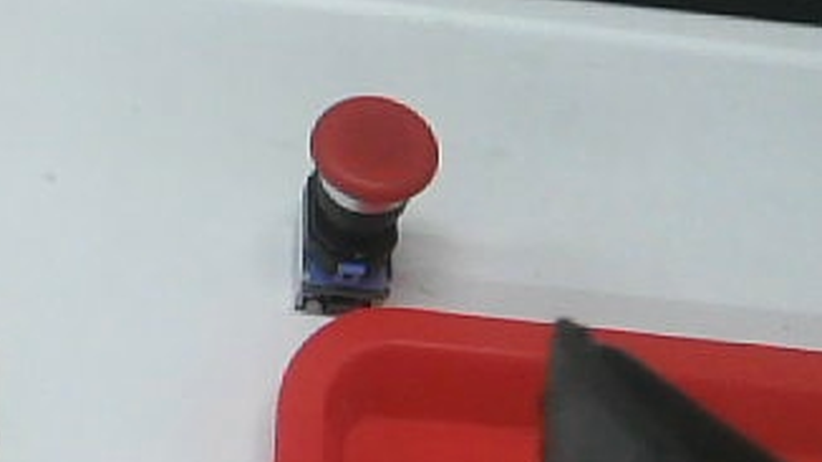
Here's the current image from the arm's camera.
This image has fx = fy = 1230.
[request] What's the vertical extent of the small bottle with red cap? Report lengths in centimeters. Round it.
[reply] 7 centimeters
